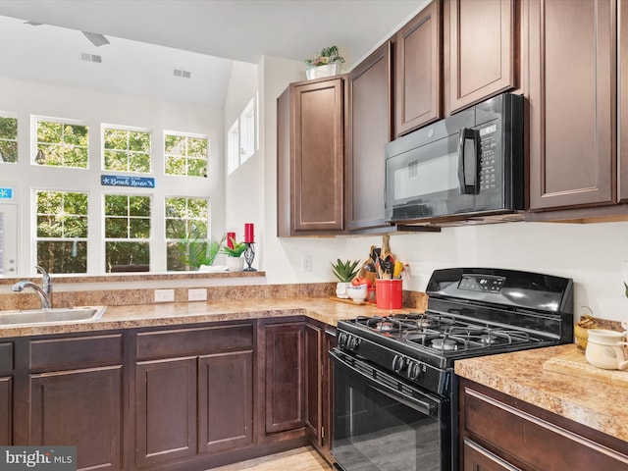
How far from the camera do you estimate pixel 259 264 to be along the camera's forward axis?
301 centimetres

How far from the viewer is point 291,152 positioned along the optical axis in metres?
2.75

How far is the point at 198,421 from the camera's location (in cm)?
216

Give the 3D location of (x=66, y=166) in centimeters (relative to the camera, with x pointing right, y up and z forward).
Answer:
(-380, 106, 611)

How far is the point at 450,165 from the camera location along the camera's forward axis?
5.34ft

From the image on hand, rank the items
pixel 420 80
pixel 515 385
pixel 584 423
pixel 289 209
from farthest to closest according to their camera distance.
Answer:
1. pixel 289 209
2. pixel 420 80
3. pixel 515 385
4. pixel 584 423

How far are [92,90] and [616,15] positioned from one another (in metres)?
6.89

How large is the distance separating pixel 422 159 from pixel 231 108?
5.42 meters

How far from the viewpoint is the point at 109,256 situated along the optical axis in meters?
6.32

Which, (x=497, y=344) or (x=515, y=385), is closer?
(x=515, y=385)

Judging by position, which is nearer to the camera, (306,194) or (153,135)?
(306,194)

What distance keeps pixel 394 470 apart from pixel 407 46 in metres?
1.90

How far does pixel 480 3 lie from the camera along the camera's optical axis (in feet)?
5.12

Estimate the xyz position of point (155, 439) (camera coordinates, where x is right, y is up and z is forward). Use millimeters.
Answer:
(-824, -1059, 2072)

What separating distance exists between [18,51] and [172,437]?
6076 mm

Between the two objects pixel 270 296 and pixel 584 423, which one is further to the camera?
pixel 270 296

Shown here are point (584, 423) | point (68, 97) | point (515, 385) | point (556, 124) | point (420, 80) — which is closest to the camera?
point (584, 423)

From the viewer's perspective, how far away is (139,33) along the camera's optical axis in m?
2.69

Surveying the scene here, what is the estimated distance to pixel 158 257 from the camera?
6562 mm

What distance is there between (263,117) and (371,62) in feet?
3.32

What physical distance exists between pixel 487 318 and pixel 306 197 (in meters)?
1.35

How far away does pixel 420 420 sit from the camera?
1382 mm

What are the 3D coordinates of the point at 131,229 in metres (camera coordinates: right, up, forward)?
(-2.95, 0.10, 6.45)
